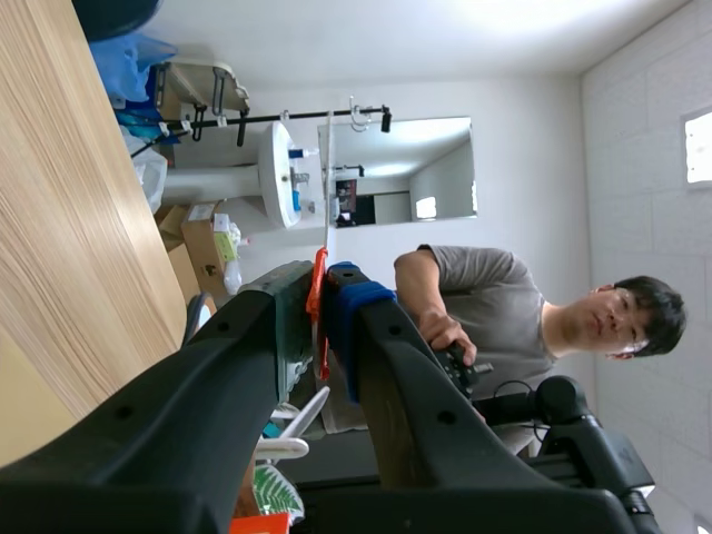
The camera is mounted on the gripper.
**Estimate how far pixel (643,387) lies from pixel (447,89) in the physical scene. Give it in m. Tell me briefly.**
About 1.90 metres.

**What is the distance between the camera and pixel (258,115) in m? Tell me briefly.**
It's 2.42 metres away.

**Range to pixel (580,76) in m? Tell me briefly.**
2.45 metres or so.

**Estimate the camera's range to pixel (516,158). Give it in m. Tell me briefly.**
The depth is 2.50 metres.

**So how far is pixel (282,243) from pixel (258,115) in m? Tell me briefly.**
About 0.73 metres apart.

